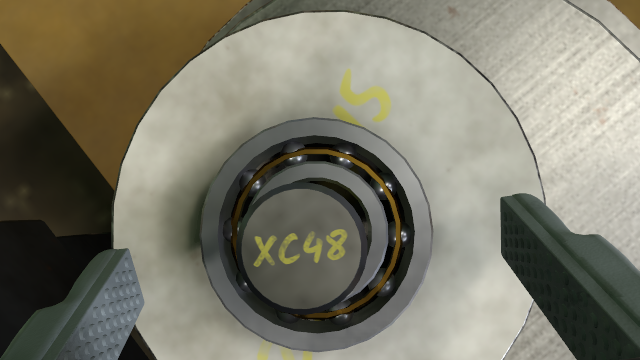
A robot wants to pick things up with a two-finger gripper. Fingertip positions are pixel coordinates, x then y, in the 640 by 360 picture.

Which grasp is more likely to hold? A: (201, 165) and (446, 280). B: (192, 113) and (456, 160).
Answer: A

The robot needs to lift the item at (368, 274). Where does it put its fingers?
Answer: [[217, 141], [419, 322]]

